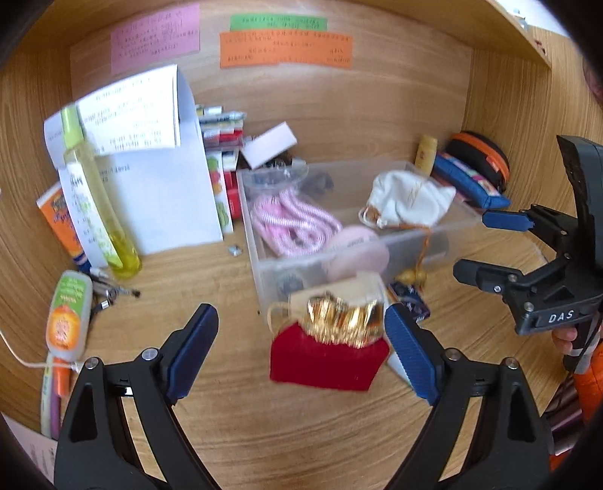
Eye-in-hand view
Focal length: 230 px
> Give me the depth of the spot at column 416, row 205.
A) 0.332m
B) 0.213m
B
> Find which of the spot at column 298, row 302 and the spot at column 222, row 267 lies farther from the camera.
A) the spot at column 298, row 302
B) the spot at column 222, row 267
B
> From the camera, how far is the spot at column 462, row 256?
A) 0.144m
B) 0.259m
B
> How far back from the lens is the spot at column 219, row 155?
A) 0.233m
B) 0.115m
A
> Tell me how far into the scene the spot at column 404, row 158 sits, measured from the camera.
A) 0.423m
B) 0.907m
A
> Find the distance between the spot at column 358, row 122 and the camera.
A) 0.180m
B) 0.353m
B
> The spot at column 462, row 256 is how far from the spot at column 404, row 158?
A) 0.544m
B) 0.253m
B
